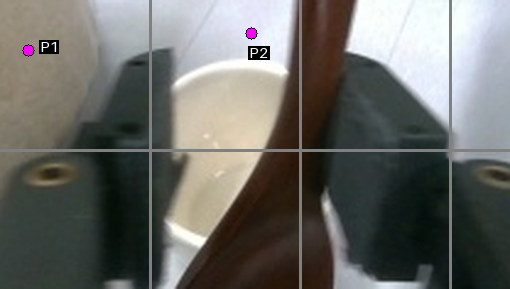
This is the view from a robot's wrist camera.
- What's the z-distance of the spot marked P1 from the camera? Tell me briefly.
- 17.5 cm.
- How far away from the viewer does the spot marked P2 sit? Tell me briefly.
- I'd estimate 26.1 cm.
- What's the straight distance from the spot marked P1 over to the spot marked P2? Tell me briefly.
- It comes to 11.6 cm.
